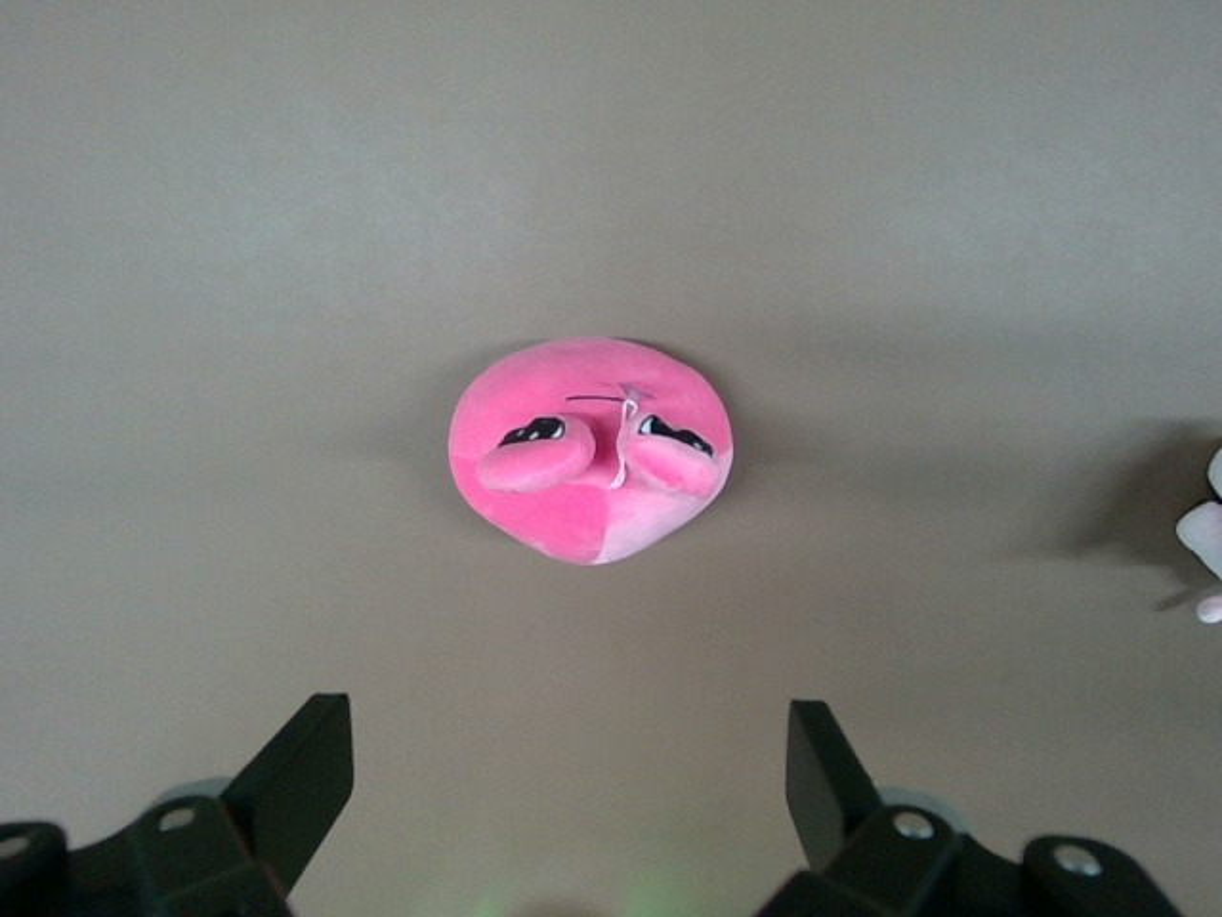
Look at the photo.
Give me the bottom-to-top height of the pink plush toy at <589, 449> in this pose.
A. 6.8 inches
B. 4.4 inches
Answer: A.
